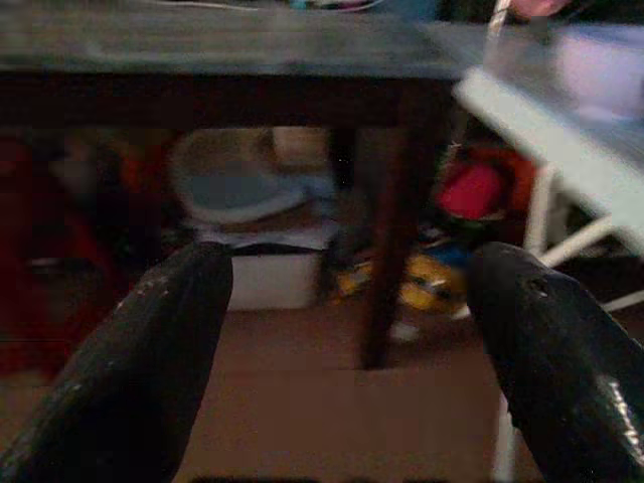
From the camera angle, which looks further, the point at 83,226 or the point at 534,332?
the point at 83,226

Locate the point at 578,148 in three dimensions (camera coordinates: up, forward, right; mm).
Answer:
(74, 333, 208)

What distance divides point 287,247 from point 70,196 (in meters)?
0.47

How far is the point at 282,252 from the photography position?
3.077 ft

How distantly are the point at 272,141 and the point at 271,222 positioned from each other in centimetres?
30.5

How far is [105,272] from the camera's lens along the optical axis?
95.1 cm

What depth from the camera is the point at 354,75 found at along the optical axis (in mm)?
502

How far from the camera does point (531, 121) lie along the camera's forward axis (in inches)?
15.46

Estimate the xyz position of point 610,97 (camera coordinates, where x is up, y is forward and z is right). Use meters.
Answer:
(0.120, 0.345, 0.243)

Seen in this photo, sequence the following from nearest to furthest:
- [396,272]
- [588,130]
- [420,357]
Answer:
[588,130], [396,272], [420,357]

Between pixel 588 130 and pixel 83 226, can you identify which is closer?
pixel 588 130

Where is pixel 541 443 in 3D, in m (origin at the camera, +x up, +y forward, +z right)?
(-0.035, 0.069, 0.037)

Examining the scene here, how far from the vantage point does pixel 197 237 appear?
3.050 feet

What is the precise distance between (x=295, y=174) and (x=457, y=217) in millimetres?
413

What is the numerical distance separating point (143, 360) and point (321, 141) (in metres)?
1.00

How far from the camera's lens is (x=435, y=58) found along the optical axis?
20.14 inches

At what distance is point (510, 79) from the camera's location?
1.485 ft

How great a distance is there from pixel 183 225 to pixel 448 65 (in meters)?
0.81

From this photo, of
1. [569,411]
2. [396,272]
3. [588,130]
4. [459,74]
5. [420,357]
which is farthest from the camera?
[420,357]

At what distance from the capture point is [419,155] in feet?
1.95

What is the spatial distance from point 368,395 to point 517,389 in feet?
2.87

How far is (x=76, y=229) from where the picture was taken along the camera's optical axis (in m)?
0.90

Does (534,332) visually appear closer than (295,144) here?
Yes
